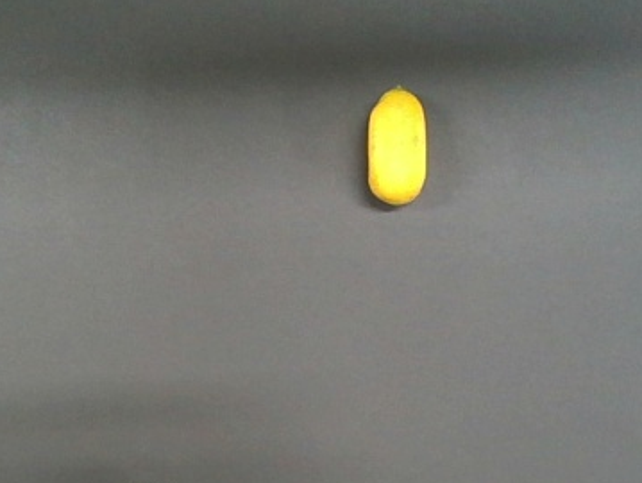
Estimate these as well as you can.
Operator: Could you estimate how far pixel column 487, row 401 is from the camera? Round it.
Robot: 0.59 meters from the camera.
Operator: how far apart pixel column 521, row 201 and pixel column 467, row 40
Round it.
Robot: The distance is about 0.13 meters.
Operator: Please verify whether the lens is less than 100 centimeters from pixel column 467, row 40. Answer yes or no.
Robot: Yes
